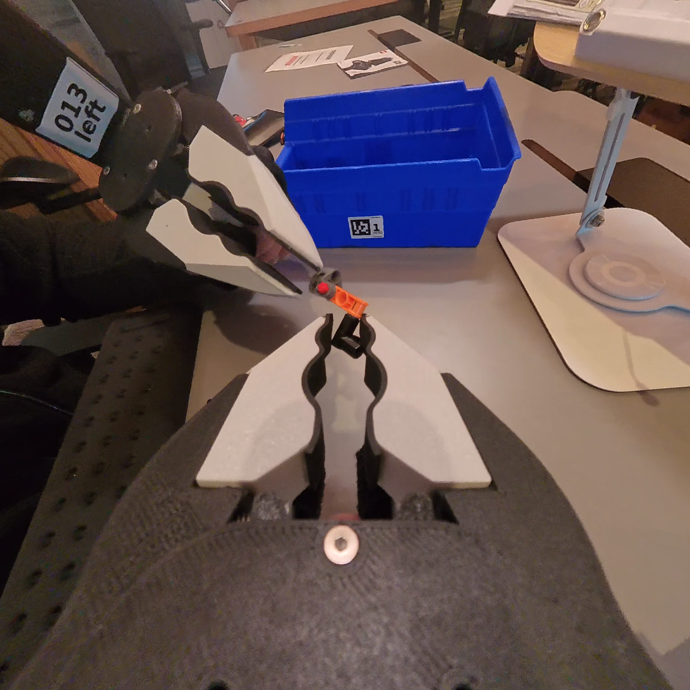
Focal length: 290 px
What depth does the camera see the grey connector seen at column 324, row 280 at?
(1) 135 mm
(2) 193 mm
(3) 275 mm
(4) 95 mm
(1) 135 mm
Depth of the orange connector seen at column 349, row 300 from the viewer?
(1) 89 mm
(2) 131 mm
(2) 131 mm
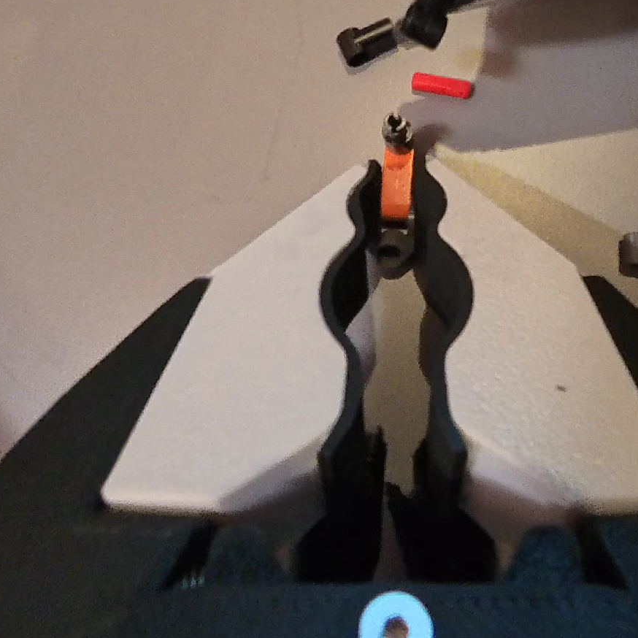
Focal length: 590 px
What depth does the camera see the black connector seen at column 365, row 43 at?
(1) 149 mm
(2) 225 mm
(1) 149 mm
Depth of the worktop seen at column 41, row 93 from the viewer?
(1) 99 mm
(2) 177 mm
(3) 55 mm
(2) 177 mm
